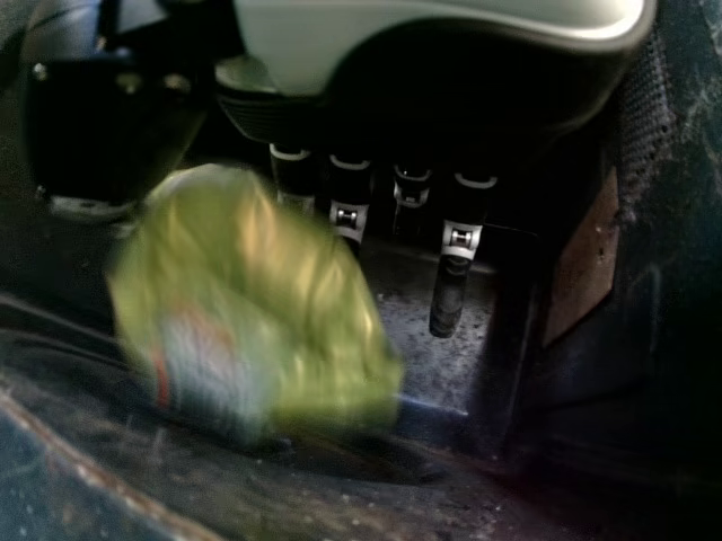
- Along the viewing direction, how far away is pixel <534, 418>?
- 8.1 inches.
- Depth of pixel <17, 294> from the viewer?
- 7.4 inches.
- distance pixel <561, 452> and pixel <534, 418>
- 2.5 inches.
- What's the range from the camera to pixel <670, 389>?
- 3.0 inches.
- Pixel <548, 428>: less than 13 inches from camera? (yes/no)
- Yes.
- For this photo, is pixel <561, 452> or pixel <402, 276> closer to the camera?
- Pixel <561, 452>.
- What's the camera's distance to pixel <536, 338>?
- 10.1 inches.
